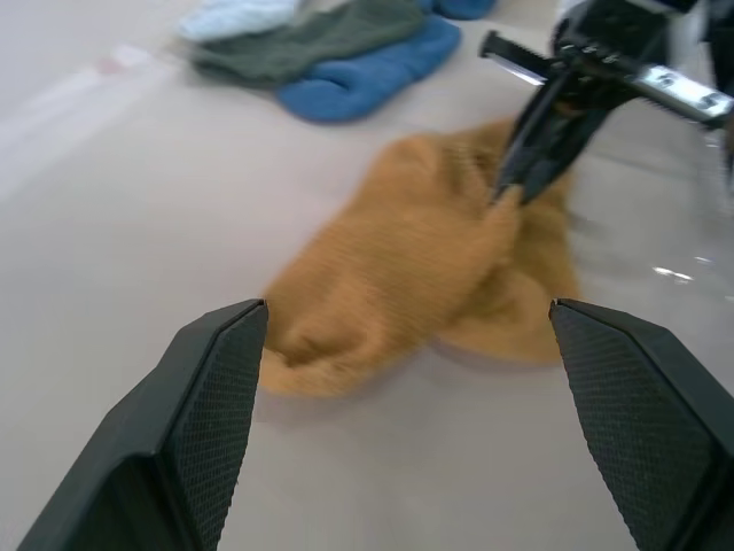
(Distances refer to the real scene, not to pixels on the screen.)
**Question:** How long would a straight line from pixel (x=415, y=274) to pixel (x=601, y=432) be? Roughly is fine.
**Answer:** Looks like 104 millimeters.

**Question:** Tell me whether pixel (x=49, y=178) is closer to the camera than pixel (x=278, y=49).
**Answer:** Yes

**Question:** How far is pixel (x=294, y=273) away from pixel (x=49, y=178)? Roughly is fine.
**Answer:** Estimated: 148 millimeters.

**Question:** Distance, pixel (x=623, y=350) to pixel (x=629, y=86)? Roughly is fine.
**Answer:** Around 160 millimeters.

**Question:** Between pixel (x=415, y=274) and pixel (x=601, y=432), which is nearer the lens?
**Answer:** Pretty sure it's pixel (x=601, y=432).

